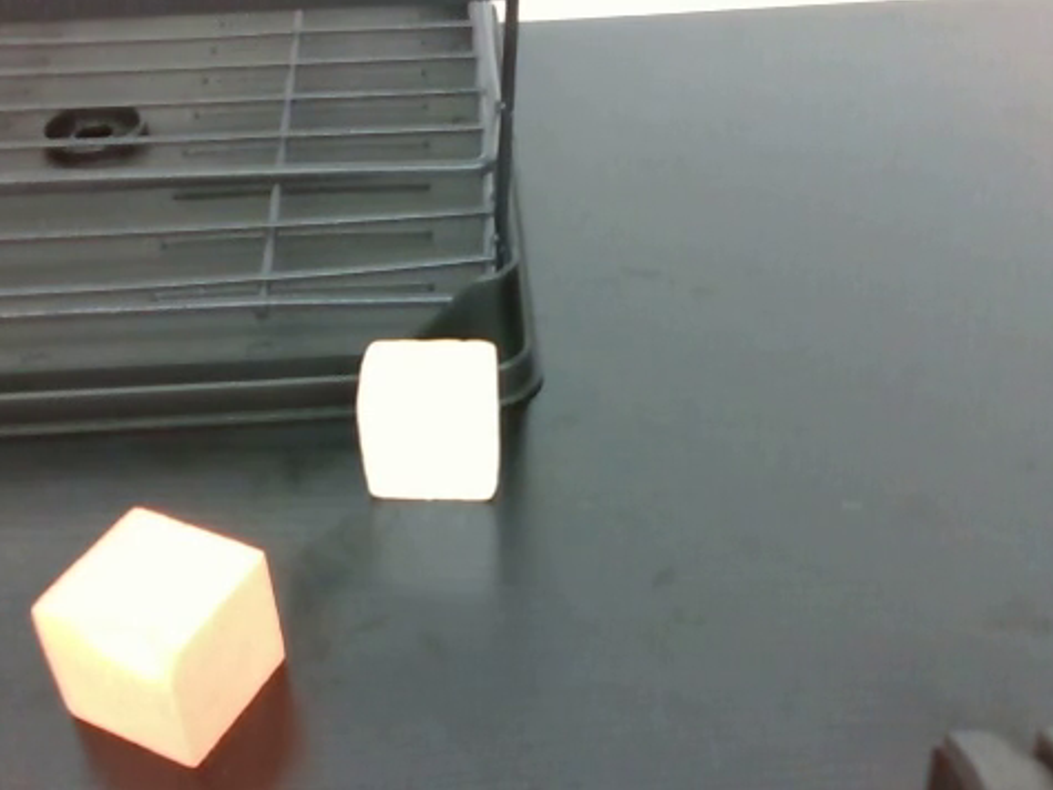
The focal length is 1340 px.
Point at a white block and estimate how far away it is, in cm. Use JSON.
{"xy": [431, 420], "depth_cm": 37.3}
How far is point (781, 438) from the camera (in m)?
0.408
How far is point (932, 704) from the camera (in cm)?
33.2
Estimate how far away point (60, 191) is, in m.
0.494
